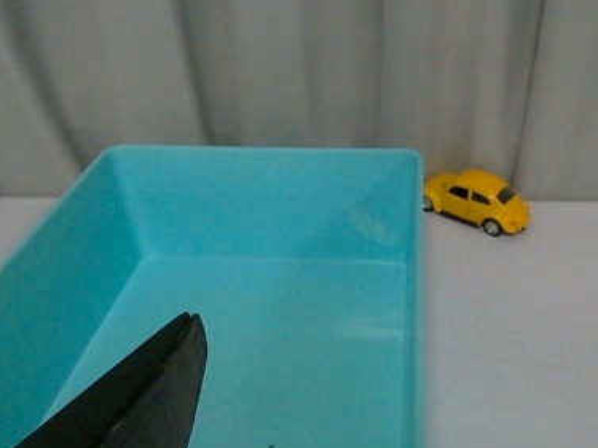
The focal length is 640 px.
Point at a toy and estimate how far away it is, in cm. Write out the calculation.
Pixel: (477, 198)
Edge pixels: (469, 222), (488, 173)
Size in the image = sqrt((488 - 469)**2 + (222 - 173)**2) = 53 px
Real size ~ 4.7 cm
Distance = focal length * real size / size in the image = 640 * 4.7 / 53 = 56.8 cm
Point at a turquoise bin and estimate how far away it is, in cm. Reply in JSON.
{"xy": [286, 330], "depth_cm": 45.8}
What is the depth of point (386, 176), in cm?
48.7
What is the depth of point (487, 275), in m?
0.516
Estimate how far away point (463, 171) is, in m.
0.599
